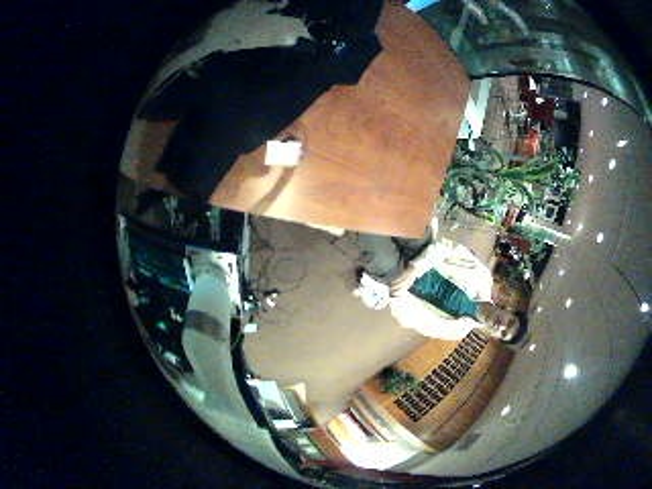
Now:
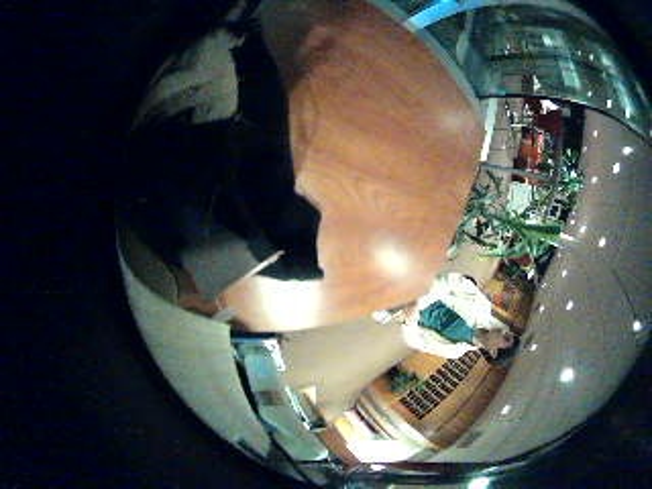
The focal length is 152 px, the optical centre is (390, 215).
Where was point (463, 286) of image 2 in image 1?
[459, 252]
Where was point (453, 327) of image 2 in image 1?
[451, 298]
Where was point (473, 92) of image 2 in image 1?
[464, 71]
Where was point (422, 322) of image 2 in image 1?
[417, 296]
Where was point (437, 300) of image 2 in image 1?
[431, 268]
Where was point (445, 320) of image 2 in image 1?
[442, 292]
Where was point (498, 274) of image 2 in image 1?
[494, 273]
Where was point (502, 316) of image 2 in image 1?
hidden
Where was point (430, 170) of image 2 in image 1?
[416, 84]
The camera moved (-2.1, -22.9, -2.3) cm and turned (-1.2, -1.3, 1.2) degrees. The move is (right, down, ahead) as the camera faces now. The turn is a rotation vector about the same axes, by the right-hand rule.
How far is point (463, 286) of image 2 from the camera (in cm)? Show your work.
In image 1: (459, 252)
Lens distortion: too large to triangulate
Depth ≈ 84.1 cm
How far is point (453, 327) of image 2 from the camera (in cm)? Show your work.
In image 1: (451, 298)
Lens distortion: too large to triangulate
Depth ≈ 72.5 cm
